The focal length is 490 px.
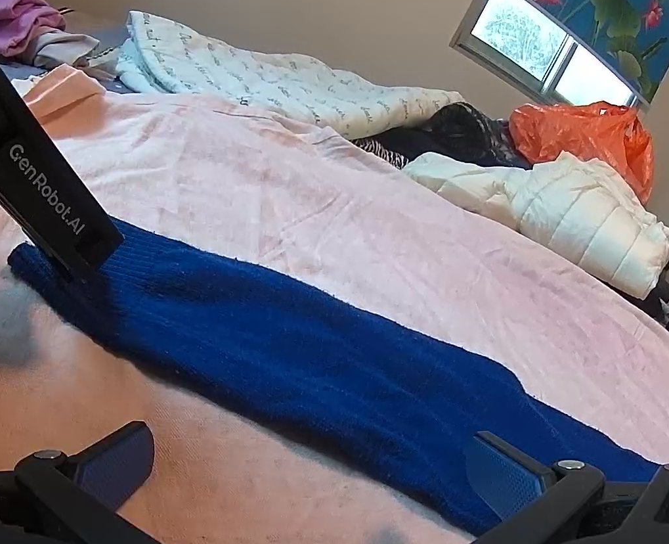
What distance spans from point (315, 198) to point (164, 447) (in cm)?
26.6

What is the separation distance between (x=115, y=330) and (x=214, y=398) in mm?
50

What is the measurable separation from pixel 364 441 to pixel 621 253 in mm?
674

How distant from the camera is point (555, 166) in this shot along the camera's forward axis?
82.1 centimetres

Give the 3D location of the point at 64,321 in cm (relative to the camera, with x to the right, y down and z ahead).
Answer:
(-11.6, 1.9, 18.7)

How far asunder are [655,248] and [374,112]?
0.55 meters

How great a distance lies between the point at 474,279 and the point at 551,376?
0.12m

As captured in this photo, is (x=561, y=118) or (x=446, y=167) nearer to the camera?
(x=446, y=167)

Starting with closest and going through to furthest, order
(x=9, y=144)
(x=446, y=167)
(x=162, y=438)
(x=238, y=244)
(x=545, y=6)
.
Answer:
(x=9, y=144)
(x=162, y=438)
(x=238, y=244)
(x=446, y=167)
(x=545, y=6)

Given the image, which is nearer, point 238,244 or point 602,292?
point 238,244

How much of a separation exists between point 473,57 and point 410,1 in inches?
15.28

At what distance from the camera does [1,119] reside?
99 mm

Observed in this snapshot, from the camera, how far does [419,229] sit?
50.1 centimetres

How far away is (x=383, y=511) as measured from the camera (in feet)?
0.60

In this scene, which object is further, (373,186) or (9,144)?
(373,186)

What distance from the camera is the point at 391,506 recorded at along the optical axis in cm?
18.6

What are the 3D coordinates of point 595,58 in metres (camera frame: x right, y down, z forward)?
(1.312, -1.106, 2.054)

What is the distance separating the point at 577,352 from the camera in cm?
42.1

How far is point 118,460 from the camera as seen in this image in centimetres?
10.2

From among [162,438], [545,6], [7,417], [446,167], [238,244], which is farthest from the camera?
[545,6]

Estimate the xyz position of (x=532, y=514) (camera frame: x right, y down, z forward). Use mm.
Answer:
(33, 39, 69)

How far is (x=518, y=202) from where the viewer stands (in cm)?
77.2

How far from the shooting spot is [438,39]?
1930mm
